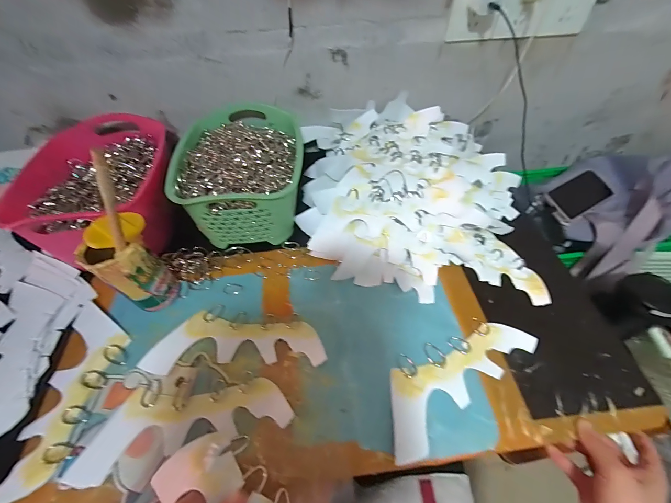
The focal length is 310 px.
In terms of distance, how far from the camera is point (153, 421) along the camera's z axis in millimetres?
353

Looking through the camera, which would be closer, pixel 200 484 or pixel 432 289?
pixel 200 484

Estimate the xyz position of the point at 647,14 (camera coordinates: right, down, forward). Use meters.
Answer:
(0.581, -0.442, 0.570)

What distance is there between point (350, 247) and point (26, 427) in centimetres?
44.7

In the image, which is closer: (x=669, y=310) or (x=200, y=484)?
(x=200, y=484)

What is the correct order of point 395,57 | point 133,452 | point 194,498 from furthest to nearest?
1. point 395,57
2. point 133,452
3. point 194,498

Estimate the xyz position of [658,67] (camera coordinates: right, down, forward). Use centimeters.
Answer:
(68.3, -39.0, 64.7)

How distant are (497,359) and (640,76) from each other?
2.407ft

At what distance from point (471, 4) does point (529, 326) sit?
1.737 ft

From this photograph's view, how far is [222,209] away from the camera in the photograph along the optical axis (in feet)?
1.42

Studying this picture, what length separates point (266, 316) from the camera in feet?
1.44

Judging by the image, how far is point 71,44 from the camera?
50.6 cm

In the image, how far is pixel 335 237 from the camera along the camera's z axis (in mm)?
476

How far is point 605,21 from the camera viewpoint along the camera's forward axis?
0.57 m

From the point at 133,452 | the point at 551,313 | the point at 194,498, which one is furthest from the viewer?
the point at 551,313

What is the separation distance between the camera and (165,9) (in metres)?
0.47

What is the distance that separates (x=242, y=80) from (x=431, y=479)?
70.0 cm

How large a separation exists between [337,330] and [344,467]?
0.509 ft

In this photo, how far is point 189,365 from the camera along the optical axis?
39.8 cm

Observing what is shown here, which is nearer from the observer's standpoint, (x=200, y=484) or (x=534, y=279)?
(x=200, y=484)

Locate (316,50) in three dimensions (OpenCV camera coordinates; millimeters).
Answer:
(-33, -355, 542)

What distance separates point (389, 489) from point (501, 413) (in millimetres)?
175

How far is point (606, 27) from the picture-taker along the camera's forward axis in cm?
57.6
